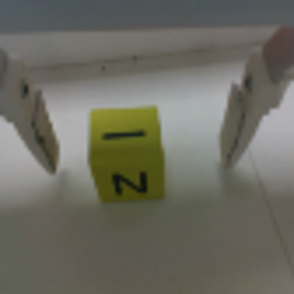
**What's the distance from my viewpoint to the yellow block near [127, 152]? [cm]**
14.9 cm.

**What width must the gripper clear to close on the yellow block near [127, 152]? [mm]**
28 mm.

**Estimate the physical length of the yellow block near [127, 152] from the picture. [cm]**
4.1 cm.

